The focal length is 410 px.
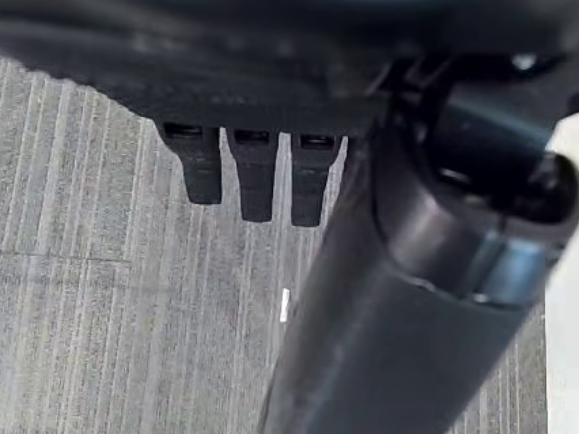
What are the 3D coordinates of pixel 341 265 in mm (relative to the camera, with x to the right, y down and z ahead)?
(8, 8, 65)

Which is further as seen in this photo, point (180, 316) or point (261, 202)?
point (180, 316)

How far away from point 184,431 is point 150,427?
0.153 feet

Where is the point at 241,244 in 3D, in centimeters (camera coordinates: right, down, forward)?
(-7.4, 4.3, 64.2)

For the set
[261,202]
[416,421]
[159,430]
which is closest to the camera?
[416,421]

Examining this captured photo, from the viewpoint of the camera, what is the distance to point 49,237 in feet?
2.04

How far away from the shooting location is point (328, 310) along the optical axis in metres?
0.07

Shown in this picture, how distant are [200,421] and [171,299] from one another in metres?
0.18

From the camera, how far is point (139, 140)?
65.8 centimetres

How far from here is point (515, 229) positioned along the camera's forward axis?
5.2 centimetres

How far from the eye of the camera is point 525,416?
61.6cm

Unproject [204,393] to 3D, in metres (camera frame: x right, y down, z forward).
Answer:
(-0.122, 0.255, 0.598)

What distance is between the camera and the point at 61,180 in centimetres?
63.8

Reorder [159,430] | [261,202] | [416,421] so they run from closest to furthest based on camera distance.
[416,421], [261,202], [159,430]

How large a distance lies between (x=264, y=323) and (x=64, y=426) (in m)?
0.30

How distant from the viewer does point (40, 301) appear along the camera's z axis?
23.90 inches

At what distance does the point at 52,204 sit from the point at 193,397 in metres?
0.35

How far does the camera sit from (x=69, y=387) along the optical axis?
0.59 m

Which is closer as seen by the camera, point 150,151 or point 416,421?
point 416,421

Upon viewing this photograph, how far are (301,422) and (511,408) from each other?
2.269 feet

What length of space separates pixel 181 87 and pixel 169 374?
0.61 metres

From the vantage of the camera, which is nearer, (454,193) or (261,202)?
(454,193)

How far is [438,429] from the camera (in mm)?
78
